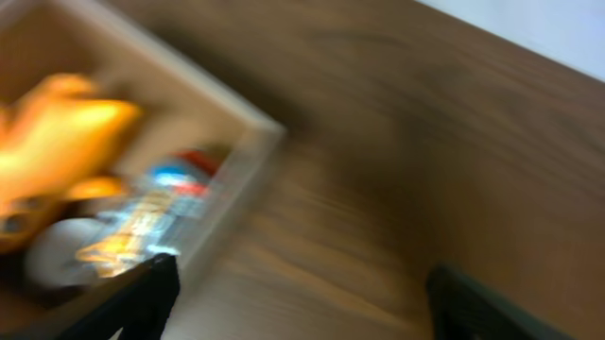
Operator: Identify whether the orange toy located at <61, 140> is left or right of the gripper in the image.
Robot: Going by the photo, left.
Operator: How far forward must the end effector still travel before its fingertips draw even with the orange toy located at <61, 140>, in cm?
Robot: Around 12.6 centimetres forward.
